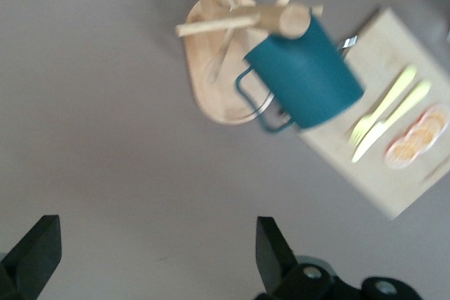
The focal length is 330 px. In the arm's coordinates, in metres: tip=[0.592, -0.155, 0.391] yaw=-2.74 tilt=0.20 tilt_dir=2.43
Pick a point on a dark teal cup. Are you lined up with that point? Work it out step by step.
Dark teal cup: pixel (308, 77)
Spot straight below the gripper: (151, 85)
Gap right in the picture ≈ 0.139 m
Gap up in the picture ≈ 0.052 m
Picture right, in the arm's axes = (cos(yaw), sin(yaw)) = (cos(-2.74), sin(-2.74)) = (-0.920, -0.391)
Picture up, in the arm's axes = (-sin(yaw), cos(yaw)) = (0.391, -0.920)
Move = gap right × picture right + gap up × picture up = 0.139 × (-0.920, -0.391) + 0.052 × (0.391, -0.920) = (-0.108, -0.102) m
New position = tip + move = (0.592, -0.155) + (-0.108, -0.102) = (0.484, -0.257) m
Distance to move = √((-0.108)² + (-0.102)²) = 0.149 m
Lined up (within 0.02 m)? 0.149 ≥ 0.02, so no
